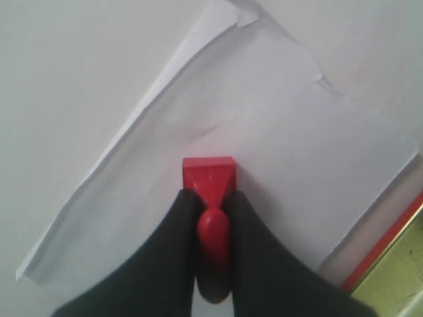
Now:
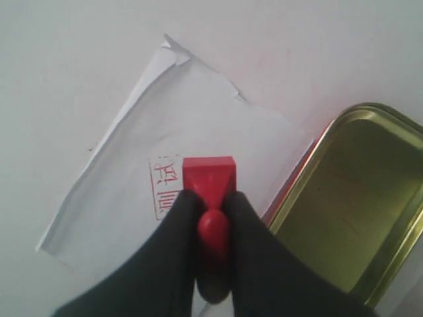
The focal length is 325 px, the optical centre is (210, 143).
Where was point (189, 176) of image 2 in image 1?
moved
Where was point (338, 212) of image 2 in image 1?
out of view
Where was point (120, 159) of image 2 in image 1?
[143, 155]
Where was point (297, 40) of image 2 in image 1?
out of view
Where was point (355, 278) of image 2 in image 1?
out of view
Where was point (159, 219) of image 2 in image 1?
hidden
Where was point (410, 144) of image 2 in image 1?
out of view
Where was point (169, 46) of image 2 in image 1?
out of view
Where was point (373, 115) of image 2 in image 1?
out of view
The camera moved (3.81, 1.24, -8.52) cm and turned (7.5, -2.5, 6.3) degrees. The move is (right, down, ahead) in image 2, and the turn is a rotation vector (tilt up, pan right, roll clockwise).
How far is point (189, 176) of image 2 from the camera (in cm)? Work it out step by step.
Match in image 1: it moved, so can't triangulate
Depth by eye ~ 11.5 cm
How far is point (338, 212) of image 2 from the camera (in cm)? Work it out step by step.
Match in image 1: out of view, so can't triangulate
Depth by eye ~ 20.7 cm
